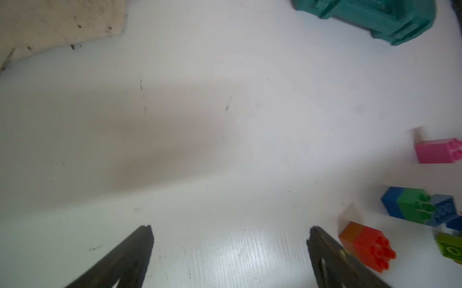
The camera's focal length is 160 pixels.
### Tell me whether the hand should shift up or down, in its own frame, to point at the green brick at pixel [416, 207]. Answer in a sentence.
In the gripper frame, pointing straight at the green brick at pixel [416, 207] requires the gripper to move down.

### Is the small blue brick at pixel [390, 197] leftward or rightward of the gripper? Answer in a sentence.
Compared with the jaws, the small blue brick at pixel [390, 197] is off to the right.

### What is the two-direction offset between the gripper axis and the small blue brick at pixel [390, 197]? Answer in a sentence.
The in-plane displacement from the gripper axis to the small blue brick at pixel [390, 197] amounts to 9.6 inches to the right and 3.6 inches down.

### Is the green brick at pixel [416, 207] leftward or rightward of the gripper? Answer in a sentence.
Compared with the jaws, the green brick at pixel [416, 207] is off to the right.

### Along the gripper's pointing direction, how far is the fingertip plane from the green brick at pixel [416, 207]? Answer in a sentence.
The axial distance from the jaws to the green brick at pixel [416, 207] is 3.7 inches.

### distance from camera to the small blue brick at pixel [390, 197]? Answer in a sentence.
The z-distance from the camera to the small blue brick at pixel [390, 197] is 9.6 inches.

